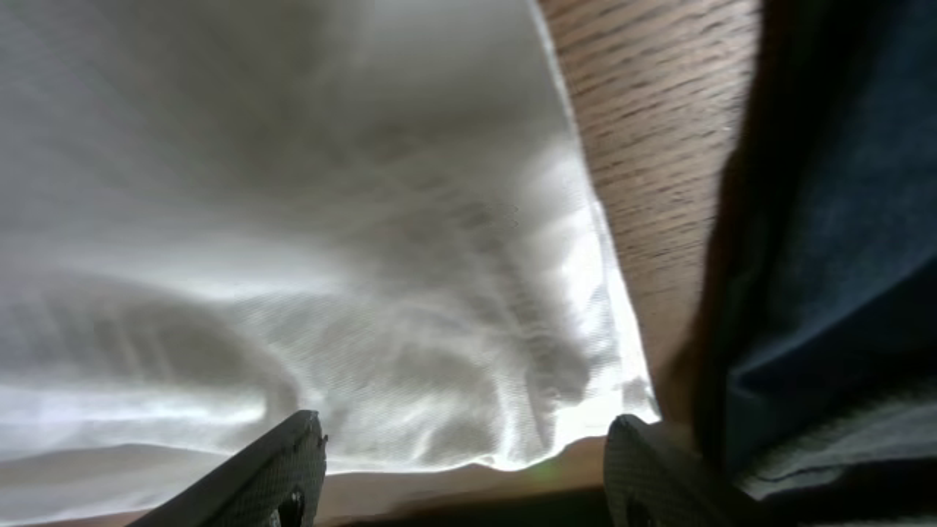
Q1. gap between jaw tips and the white cloth at <303, 232>? No need to be exact.
A1. About 5 centimeters.

